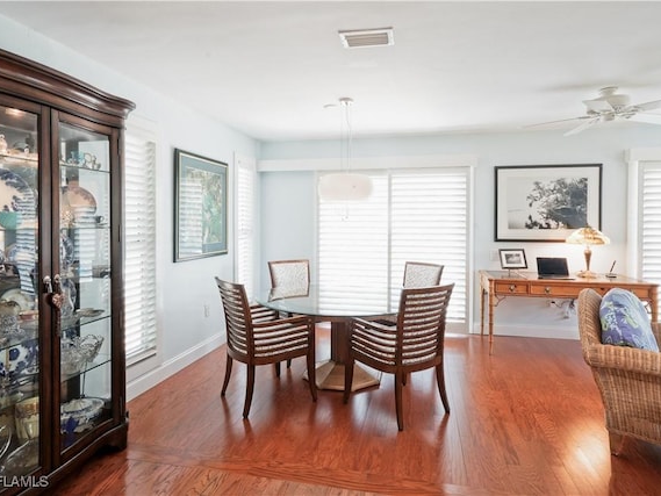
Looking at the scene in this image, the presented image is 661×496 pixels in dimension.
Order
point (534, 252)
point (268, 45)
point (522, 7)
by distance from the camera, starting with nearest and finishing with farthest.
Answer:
1. point (522, 7)
2. point (268, 45)
3. point (534, 252)

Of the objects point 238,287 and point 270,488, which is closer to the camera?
point 270,488

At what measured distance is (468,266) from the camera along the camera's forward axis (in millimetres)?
4879

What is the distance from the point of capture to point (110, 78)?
2.89m

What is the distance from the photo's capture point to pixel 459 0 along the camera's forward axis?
1963mm

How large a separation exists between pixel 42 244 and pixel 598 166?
16.1 ft

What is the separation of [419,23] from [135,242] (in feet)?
7.91

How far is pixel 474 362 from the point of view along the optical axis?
12.9 feet

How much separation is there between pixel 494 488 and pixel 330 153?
12.9 feet

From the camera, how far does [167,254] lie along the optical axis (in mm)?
3557

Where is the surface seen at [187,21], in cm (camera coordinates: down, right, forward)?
(-113, -71, 219)

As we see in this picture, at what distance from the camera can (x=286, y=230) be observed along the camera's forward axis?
5397 millimetres

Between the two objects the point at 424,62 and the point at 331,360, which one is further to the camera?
the point at 331,360

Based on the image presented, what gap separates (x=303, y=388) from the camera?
132 inches

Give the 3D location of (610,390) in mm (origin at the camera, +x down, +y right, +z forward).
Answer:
(763, 1495, 2286)

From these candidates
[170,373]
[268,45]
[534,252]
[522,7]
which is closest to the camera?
[522,7]

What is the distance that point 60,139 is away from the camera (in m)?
2.05

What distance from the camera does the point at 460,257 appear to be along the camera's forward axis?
491 centimetres

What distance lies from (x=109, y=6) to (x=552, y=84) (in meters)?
2.84

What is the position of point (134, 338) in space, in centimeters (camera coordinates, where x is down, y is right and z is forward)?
(66, -143, 321)

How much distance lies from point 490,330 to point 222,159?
3.15 meters

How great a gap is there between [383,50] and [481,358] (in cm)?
290

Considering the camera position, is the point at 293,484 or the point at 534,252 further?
the point at 534,252
